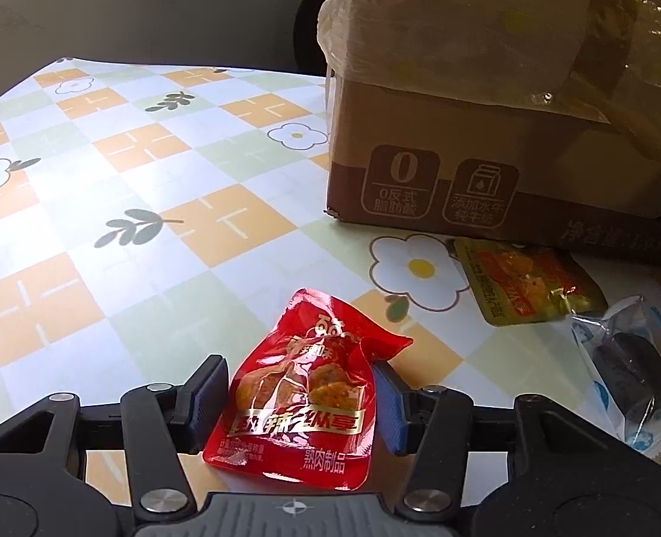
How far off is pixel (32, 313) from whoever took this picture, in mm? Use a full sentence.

The z-distance from the camera to pixel (32, 313) is 169 millimetres.

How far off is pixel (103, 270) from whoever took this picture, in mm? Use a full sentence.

The z-distance from the camera to pixel (103, 270) is 194 millimetres.

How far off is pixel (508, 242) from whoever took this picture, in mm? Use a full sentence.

The z-distance from the camera to pixel (508, 242) is 246 millimetres.

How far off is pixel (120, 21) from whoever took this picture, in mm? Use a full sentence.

The z-distance from the camera to pixel (120, 21) is 859 millimetres.

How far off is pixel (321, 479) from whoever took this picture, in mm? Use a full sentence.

The z-distance from the camera to pixel (321, 479) is 117 millimetres.

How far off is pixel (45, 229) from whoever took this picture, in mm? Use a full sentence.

The z-distance from the camera to pixel (45, 229) is 209 millimetres.

